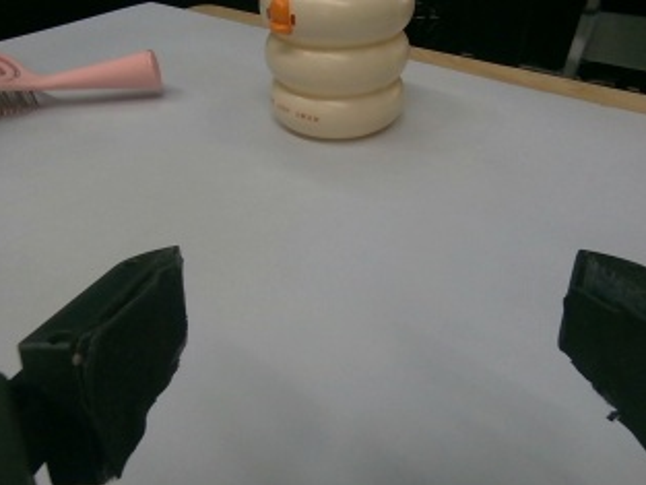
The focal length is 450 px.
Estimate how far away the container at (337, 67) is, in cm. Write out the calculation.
Physical span ≈ 8.8 cm
Edge pixels: (271, 70), (401, 70)
Span in pixels = 401 - 271 = 130 px
Depth = focal length · physical span / span in pixels = 450 · 8.8 / 130 = 30.5 cm
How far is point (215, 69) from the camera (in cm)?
43.6
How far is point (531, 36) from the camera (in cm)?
156.8
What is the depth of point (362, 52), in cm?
28.2
